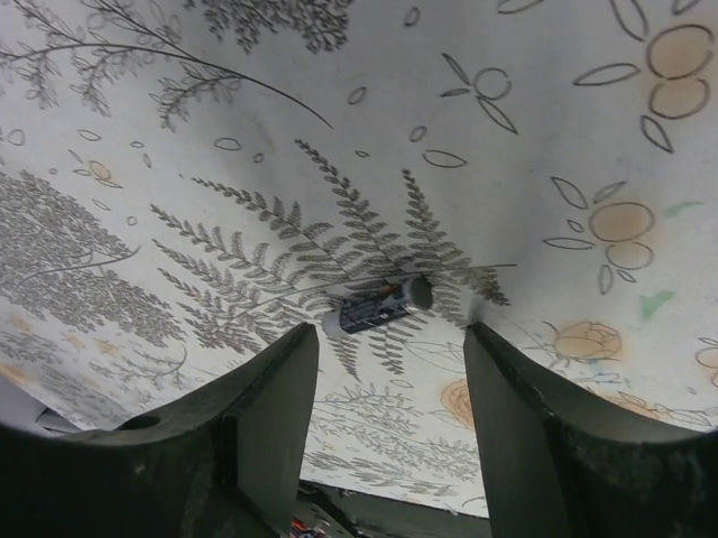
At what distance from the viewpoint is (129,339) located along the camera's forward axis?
0.874 ft

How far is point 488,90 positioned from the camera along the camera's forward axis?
0.308ft

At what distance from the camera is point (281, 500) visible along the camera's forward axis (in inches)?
3.98

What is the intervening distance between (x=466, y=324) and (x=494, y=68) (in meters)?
0.08

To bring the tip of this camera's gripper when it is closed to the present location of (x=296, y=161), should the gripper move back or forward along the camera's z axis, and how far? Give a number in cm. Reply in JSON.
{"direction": "back", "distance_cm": 2.1}

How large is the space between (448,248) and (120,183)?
4.36 inches

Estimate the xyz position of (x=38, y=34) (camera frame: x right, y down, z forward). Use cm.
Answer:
(-8.3, -6.1, 13.1)

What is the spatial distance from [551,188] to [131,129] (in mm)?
117

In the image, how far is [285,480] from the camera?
105mm

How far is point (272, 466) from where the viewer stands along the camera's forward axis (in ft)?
0.31

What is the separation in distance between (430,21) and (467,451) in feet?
0.58

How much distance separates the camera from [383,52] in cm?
9.7

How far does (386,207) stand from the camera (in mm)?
126

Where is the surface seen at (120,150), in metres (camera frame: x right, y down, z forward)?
(-0.072, -0.036, 0.153)

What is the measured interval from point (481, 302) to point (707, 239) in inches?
2.29

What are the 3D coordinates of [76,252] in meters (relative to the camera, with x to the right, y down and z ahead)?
(-0.120, -0.007, 0.216)

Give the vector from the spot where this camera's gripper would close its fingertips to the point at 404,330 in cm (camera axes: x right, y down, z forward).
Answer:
(0.5, 0.1, 1.4)

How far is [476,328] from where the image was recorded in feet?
0.44

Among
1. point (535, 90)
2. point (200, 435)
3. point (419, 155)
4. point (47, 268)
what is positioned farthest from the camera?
point (47, 268)

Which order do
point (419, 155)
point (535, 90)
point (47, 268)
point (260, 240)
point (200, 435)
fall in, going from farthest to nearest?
point (47, 268), point (260, 240), point (419, 155), point (535, 90), point (200, 435)

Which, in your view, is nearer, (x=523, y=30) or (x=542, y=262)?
(x=523, y=30)

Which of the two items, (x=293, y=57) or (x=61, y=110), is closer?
(x=293, y=57)

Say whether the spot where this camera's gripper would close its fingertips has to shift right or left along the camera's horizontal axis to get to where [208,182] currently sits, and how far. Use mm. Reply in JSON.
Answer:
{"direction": "left", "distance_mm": 55}

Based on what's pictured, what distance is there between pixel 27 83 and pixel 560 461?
17.0 cm

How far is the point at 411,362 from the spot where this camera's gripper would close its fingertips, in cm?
3.1

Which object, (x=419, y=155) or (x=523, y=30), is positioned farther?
(x=419, y=155)

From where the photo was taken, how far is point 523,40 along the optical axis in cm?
8.5
